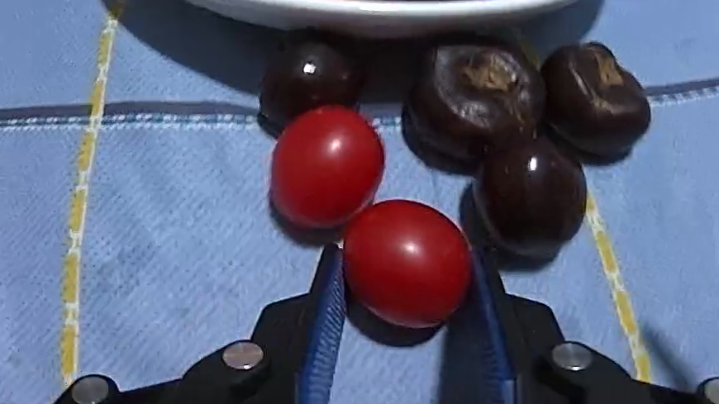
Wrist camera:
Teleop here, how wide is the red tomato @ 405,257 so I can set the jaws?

1 in.

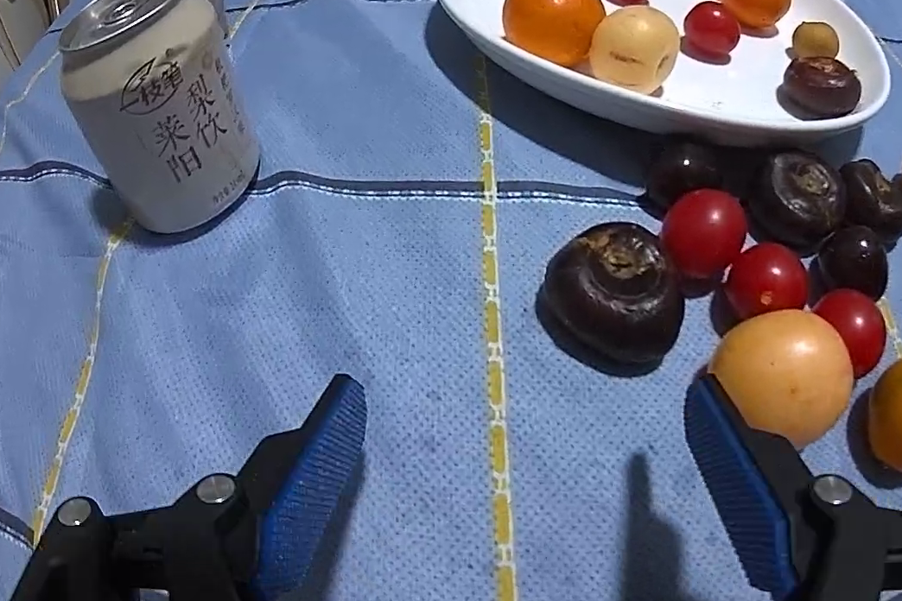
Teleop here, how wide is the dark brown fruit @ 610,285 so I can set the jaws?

2 in.

